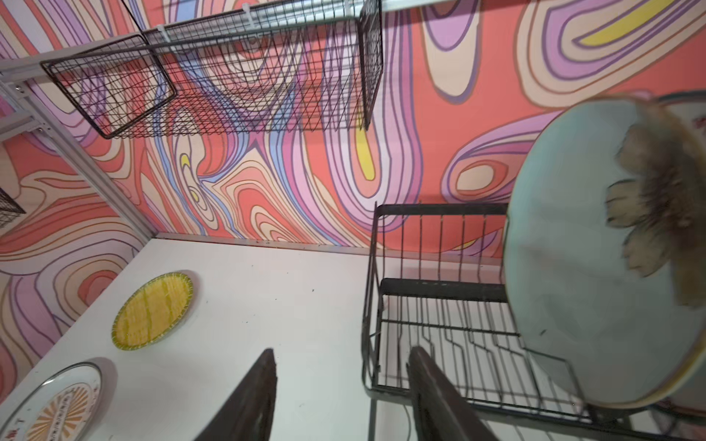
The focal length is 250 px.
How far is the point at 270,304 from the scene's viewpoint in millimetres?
546

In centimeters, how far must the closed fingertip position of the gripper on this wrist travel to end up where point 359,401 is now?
37.0

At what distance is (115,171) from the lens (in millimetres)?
675

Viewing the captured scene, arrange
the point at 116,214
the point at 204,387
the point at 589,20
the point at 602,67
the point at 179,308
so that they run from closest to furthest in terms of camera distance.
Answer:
the point at 589,20 < the point at 602,67 < the point at 204,387 < the point at 179,308 < the point at 116,214

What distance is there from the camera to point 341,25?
0.349 m

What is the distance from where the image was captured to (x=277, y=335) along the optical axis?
1.617 ft

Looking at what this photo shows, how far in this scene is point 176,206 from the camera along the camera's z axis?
713 millimetres

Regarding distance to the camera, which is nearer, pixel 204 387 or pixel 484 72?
pixel 484 72

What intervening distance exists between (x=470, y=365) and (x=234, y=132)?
0.585m

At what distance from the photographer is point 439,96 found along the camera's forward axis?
37.9cm

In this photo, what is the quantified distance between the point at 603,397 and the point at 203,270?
0.725 m

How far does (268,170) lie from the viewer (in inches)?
21.88

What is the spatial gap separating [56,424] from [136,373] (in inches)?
5.17

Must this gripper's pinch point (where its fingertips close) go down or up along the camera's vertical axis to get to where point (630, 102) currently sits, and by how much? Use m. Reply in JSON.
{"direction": "up", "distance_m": 0.118}

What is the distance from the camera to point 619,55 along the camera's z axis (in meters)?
0.301

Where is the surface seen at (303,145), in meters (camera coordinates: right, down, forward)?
(-0.075, -0.140, 0.495)

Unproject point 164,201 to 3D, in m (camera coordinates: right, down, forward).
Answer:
(-0.510, -0.051, 0.713)

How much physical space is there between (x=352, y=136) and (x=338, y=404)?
1.395 ft

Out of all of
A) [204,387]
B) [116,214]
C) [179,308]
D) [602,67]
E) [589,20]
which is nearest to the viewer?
[589,20]

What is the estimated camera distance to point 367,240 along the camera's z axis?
2.032 ft

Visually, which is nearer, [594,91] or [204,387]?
[594,91]

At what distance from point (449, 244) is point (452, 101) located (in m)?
0.293

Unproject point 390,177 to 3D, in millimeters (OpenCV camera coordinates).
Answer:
(99, -80, 493)

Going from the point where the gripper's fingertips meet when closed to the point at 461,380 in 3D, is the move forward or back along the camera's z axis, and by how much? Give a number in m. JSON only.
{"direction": "back", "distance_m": 0.017}

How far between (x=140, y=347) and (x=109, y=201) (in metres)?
0.440

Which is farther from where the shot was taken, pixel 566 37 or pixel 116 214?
pixel 116 214

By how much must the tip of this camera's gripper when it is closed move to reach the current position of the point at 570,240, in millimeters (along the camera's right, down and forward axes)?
(181, -36, 105)
